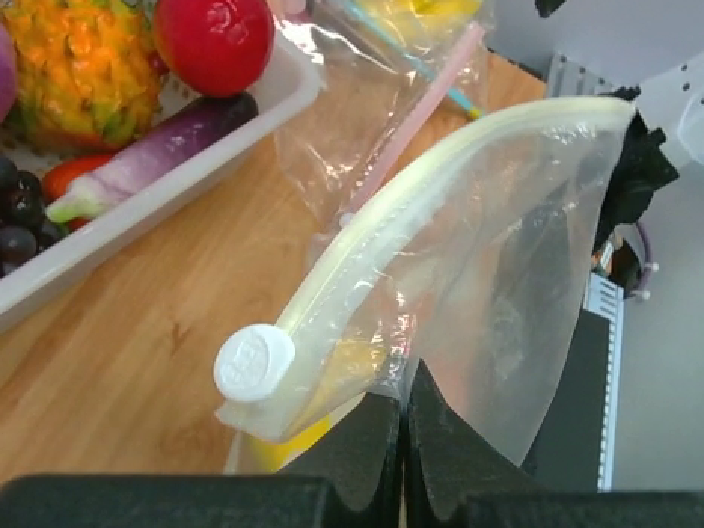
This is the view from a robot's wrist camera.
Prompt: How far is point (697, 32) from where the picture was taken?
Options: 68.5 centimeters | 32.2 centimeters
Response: 68.5 centimeters

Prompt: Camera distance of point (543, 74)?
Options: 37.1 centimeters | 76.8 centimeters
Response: 76.8 centimeters

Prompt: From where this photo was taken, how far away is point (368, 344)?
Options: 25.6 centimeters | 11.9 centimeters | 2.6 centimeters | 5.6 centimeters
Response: 11.9 centimeters

